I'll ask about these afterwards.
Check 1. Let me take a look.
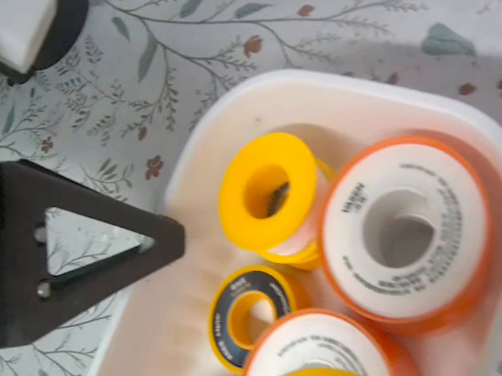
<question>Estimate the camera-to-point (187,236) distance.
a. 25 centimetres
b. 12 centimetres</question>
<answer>a.</answer>
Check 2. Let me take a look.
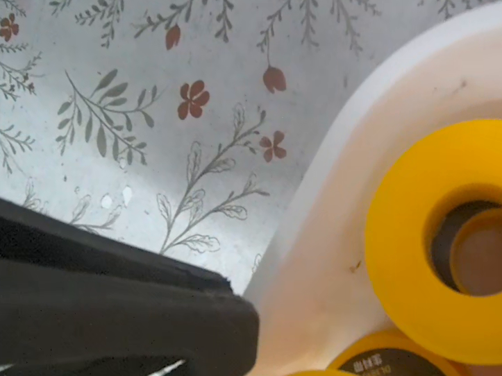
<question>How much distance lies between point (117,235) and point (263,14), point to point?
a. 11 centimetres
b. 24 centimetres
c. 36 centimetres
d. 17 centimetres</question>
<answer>a.</answer>
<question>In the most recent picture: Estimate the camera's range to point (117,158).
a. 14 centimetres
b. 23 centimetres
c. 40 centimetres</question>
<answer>b.</answer>
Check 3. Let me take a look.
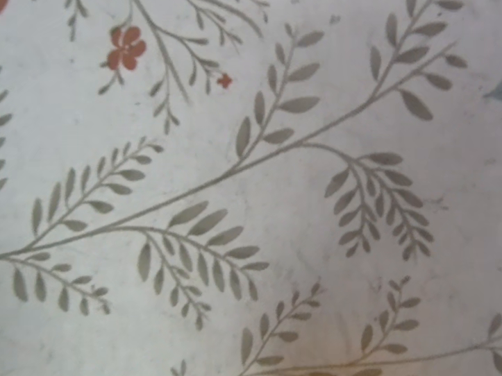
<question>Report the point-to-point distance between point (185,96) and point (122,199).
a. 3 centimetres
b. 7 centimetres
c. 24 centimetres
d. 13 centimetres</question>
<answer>a.</answer>
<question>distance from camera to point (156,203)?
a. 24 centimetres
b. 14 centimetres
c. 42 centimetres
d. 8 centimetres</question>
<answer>b.</answer>
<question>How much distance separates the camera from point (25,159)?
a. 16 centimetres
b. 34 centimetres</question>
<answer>a.</answer>
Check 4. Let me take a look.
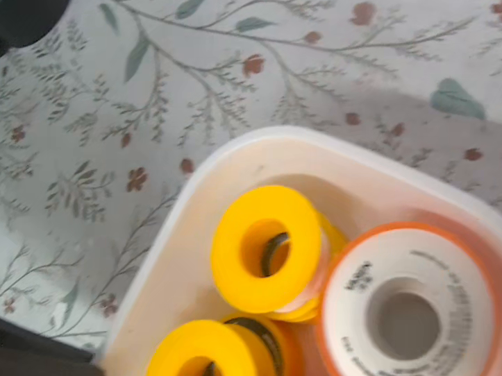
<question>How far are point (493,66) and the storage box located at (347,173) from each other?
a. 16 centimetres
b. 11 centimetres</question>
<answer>b.</answer>
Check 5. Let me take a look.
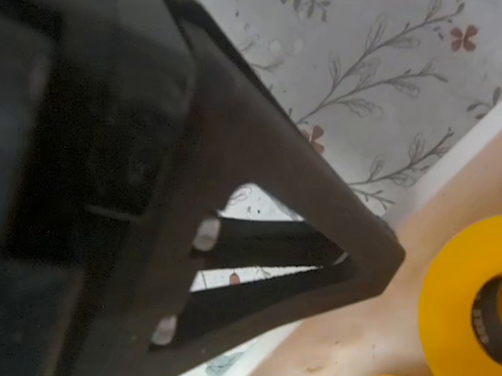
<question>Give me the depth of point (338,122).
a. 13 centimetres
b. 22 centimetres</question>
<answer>b.</answer>
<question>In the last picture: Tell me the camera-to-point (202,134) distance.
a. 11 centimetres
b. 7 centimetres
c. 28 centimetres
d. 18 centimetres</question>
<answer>b.</answer>
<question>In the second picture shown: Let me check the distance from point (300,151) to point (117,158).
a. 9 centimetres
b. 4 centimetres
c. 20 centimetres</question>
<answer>a.</answer>
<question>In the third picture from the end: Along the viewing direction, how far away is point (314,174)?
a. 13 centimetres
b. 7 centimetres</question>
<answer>a.</answer>
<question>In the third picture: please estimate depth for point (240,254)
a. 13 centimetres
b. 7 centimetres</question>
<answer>a.</answer>
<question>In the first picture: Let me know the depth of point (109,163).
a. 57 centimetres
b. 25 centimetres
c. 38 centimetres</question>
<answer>c.</answer>
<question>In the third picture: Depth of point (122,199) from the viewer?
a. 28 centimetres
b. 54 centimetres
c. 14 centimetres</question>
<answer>c.</answer>
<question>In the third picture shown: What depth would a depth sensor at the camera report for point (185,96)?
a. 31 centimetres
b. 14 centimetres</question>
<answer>b.</answer>
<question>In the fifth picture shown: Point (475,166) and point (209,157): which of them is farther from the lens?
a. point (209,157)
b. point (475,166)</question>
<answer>b.</answer>
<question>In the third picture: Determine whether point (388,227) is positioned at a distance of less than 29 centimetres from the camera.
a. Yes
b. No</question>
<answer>a.</answer>
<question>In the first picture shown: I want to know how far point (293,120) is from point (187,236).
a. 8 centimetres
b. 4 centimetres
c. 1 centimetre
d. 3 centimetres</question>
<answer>a.</answer>
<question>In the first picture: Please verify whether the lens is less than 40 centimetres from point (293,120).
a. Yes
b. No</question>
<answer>a.</answer>
